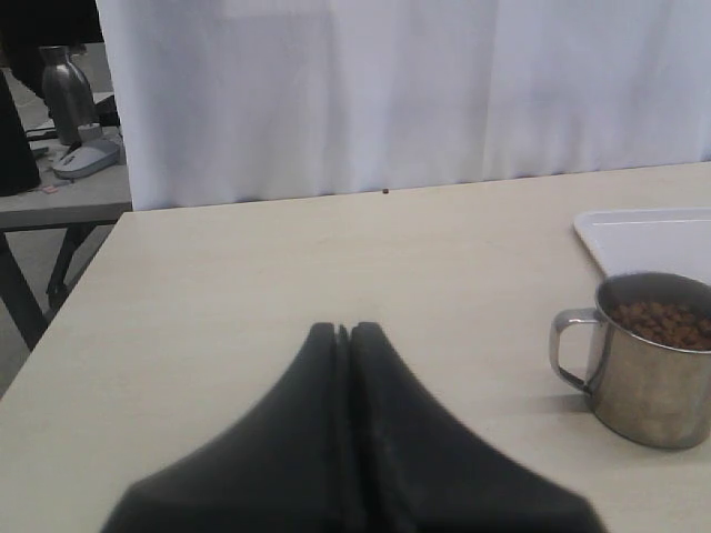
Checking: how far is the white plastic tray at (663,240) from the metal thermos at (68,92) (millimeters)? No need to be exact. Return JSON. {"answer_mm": 882}
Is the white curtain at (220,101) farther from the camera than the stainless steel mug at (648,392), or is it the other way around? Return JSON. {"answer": "white curtain"}
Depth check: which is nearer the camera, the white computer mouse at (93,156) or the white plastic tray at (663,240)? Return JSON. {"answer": "white plastic tray"}
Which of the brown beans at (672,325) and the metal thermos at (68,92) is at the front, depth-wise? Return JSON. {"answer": "brown beans"}
